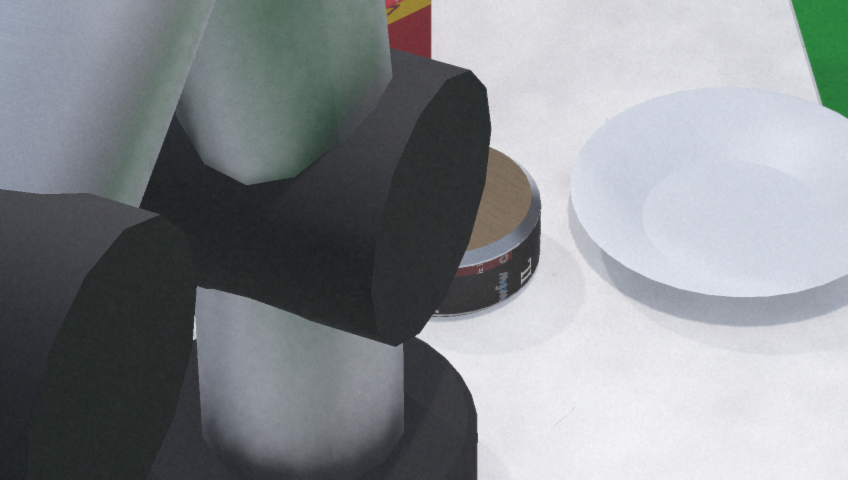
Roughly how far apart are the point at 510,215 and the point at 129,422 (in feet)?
1.50

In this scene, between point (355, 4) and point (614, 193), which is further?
point (614, 193)

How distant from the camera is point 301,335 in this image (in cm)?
135.8

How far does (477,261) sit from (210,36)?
0.29 m

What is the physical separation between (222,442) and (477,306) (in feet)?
0.54

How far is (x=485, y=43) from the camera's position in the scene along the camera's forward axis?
1683 mm

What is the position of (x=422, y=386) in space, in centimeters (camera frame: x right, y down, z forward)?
(-0.1, 5.8, 145.4)

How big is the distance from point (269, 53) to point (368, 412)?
0.19m

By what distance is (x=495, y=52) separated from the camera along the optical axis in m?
1.68

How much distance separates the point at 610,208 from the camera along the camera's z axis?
61.94 inches

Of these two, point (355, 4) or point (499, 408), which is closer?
point (355, 4)

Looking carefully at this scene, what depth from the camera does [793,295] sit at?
1548mm

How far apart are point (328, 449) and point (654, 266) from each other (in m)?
0.21

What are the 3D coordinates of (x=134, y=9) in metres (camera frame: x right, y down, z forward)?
(-0.087, -0.069, 1.097)

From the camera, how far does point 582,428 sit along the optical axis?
1.49 meters

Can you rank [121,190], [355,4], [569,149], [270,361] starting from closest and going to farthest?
1. [121,190]
2. [355,4]
3. [270,361]
4. [569,149]

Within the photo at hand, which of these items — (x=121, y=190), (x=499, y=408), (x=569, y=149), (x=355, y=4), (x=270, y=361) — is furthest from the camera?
(x=569, y=149)

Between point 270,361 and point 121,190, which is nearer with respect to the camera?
point 121,190

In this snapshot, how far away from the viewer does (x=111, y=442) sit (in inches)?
42.91

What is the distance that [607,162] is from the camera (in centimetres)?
159.2

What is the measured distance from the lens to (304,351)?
1.36m

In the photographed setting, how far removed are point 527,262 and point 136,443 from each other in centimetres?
45.5

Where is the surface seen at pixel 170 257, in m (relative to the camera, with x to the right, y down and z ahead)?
(-0.076, 0.005, 1.093)
